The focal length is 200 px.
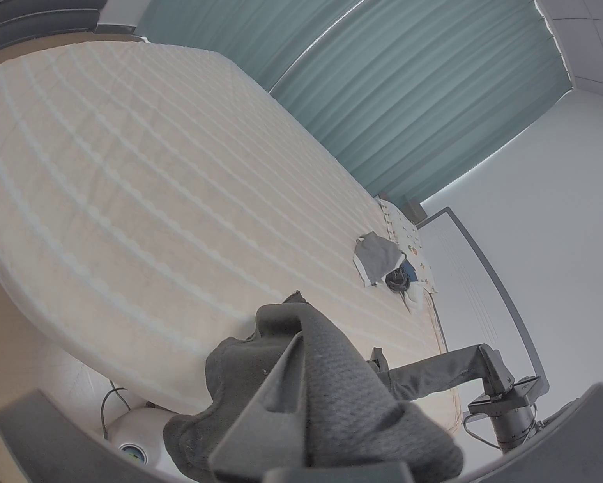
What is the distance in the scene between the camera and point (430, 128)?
1.345m

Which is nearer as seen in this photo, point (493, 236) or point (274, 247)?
point (274, 247)

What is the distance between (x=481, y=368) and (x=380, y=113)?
1734mm

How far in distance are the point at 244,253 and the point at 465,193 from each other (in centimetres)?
184.5

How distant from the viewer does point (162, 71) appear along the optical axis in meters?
0.469

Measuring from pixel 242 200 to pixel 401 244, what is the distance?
38.39 inches

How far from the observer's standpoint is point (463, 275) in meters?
1.037

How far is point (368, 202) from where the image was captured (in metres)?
1.305

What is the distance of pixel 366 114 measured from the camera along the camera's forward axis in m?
1.397

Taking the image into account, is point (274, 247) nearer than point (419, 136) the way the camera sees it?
Yes

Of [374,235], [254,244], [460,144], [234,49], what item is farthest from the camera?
[460,144]

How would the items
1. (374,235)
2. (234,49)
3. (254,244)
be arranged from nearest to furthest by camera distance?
(254,244) < (374,235) < (234,49)

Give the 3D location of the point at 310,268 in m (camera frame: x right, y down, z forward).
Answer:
(0.021, 0.069, 0.516)

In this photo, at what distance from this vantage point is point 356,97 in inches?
52.19

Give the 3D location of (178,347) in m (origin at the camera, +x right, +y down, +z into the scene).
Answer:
(-0.165, 0.142, 0.232)

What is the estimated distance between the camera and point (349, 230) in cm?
82.5

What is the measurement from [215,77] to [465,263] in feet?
5.724

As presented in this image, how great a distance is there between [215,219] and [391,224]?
47.20 inches

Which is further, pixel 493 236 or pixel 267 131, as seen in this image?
pixel 493 236

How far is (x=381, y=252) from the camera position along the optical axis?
2.311 feet

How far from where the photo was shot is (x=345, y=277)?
0.611 metres

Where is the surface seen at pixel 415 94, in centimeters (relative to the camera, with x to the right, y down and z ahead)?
(88.2, -115.1, 120.2)

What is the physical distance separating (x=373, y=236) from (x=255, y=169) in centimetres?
48.9
